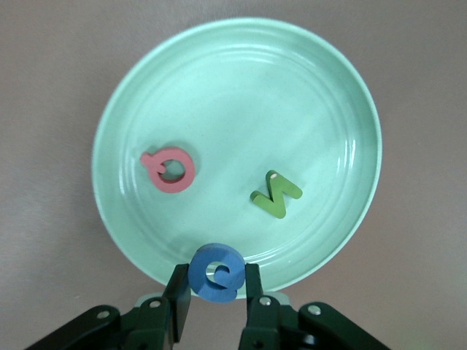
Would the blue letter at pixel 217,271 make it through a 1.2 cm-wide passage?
no
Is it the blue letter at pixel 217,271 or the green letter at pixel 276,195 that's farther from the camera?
the green letter
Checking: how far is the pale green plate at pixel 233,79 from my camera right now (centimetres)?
18.8 cm
